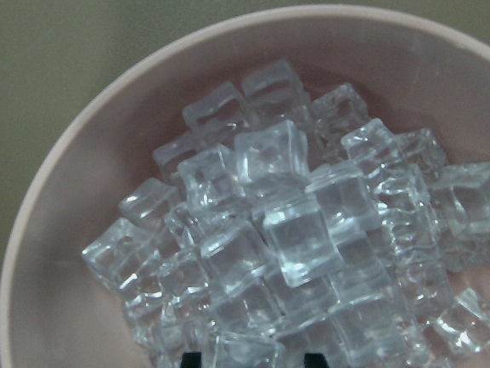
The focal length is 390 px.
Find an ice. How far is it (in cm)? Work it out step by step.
Position in the image: (270, 155)
Endpoints: (238, 170), (306, 149)
Size in pixels = √((306 - 238)² + (170 - 149)²) = 71 px
Real size ≈ 2.8 cm
Distance from the camera = focal length · real size / size in pixels = 390 · 2.8 / 71 = 15.4 cm
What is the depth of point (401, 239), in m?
0.161
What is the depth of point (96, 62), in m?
0.216
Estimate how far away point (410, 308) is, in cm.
16.4
